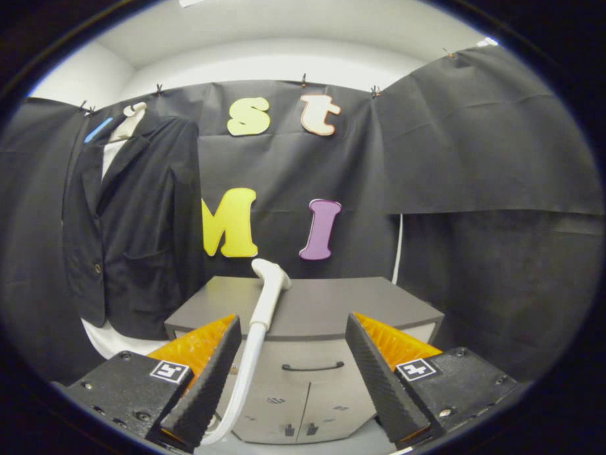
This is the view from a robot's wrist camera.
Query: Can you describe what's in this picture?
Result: A two-fingered gripper faces a grey cabinet with a white-handled object in front of it, while a dark jacket and colourful letters hang against black curtains.
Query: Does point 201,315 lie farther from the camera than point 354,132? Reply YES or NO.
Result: NO
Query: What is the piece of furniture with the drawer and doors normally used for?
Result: Storing things
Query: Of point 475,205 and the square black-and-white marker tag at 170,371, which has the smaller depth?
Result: the square black-and-white marker tag at 170,371
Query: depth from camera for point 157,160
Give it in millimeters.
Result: 363 millimetres
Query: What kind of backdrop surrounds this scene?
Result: Black fabric curtains
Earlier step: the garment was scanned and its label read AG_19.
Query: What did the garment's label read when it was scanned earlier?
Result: The garment's label read AG_19.
